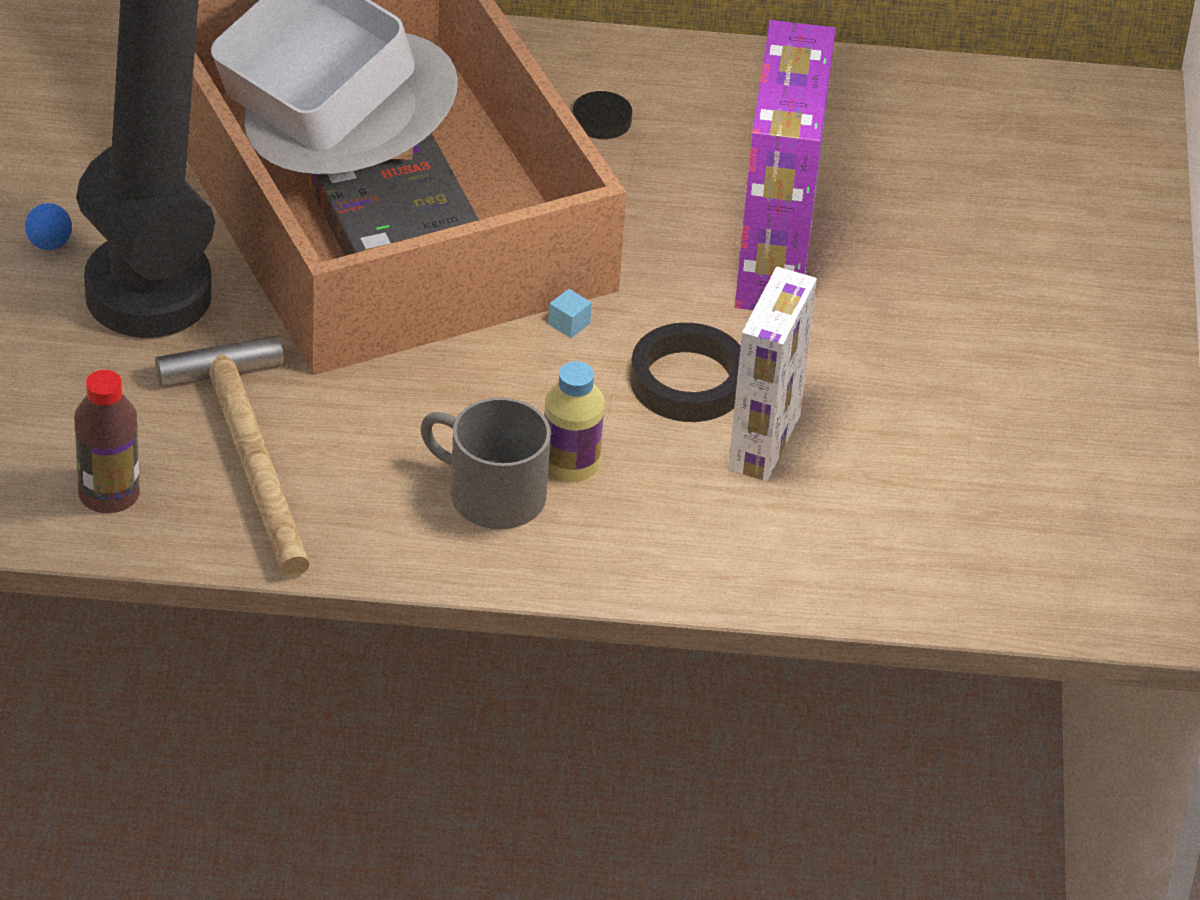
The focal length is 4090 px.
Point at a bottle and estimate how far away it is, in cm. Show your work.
Position in the image: (106, 445)
Endpoints: (75, 442), (137, 440)
Apparent span = √((137 − 75)² + (442 − 440)²) = 62 px
True span ≈ 5.2 cm
Distance from the camera = focal length × true span / apparent span = 4090 × 5.2 / 62 = 343.0 cm
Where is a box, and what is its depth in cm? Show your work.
Position in the image: (771, 373)
Endpoints: (758, 478), (783, 269)
Apparent span = √((783 − 758)² + (478 − 269)²) = 210 px
True span ≈ 18.8 cm
Distance from the camera = focal length × true span / apparent span = 4090 × 18.8 / 210 = 366.2 cm
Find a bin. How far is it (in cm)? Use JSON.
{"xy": [313, 64], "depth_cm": 379.1}
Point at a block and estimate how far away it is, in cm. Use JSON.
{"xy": [569, 313], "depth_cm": 366.2}
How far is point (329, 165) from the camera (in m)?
3.70
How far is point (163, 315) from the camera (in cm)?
362.9
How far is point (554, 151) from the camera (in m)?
3.75
